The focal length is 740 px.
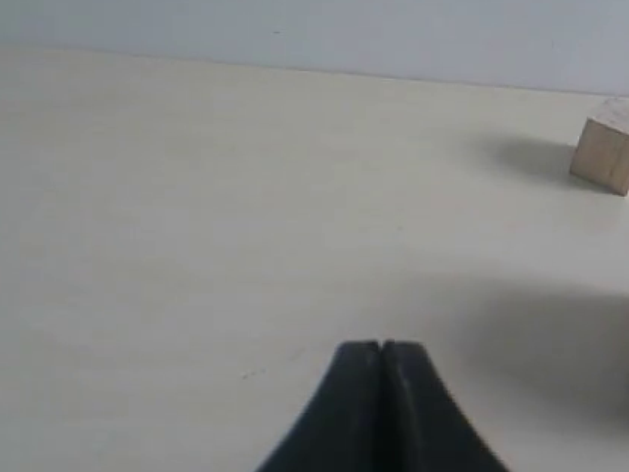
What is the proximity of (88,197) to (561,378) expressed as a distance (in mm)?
323

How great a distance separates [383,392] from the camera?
3.89 inches

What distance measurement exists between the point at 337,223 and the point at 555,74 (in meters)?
0.303

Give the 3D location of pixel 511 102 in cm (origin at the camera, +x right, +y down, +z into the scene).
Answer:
(18.0, -12.2, 66.2)

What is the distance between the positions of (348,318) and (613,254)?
0.199 meters

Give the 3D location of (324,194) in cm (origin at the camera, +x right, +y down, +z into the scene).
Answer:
(0.7, -3.0, 53.2)

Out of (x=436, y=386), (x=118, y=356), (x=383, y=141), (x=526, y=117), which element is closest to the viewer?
(x=436, y=386)

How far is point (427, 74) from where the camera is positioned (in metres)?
0.678

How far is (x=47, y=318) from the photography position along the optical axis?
428 mm

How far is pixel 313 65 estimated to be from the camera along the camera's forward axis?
2.215ft

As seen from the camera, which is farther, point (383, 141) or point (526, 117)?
point (526, 117)

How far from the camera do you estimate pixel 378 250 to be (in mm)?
489

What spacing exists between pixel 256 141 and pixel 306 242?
4.93 inches

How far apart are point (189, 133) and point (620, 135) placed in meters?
0.326

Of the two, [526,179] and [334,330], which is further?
[526,179]

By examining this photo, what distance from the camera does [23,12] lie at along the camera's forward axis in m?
0.650

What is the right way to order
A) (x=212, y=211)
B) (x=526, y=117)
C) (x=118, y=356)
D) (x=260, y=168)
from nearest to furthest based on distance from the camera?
(x=118, y=356)
(x=212, y=211)
(x=260, y=168)
(x=526, y=117)

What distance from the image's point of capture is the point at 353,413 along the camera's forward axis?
0.093 m

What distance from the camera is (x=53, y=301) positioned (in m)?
0.437

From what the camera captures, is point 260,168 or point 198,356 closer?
point 198,356

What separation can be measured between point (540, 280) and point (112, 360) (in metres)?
0.264

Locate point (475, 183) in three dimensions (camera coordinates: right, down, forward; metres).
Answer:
(0.123, -0.040, 0.558)

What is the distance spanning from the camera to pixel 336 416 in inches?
3.62
